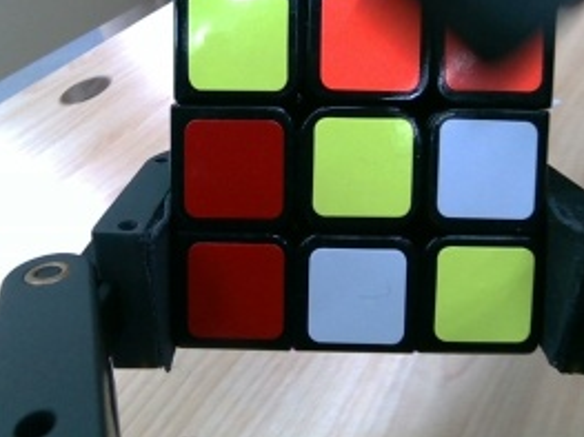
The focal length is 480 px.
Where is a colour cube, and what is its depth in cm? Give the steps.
Position in the image: (358, 145)
Endpoints: (173, 160), (546, 169)
Apparent size = sqrt((546 - 173)**2 + (169 - 160)**2) = 373 px
Physical size ~ 6.1 cm
Depth = focal length * physical size / apparent size = 480 * 6.1 / 373 = 7.8 cm
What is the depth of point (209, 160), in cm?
7.9
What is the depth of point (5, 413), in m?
0.05
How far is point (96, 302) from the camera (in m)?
0.07
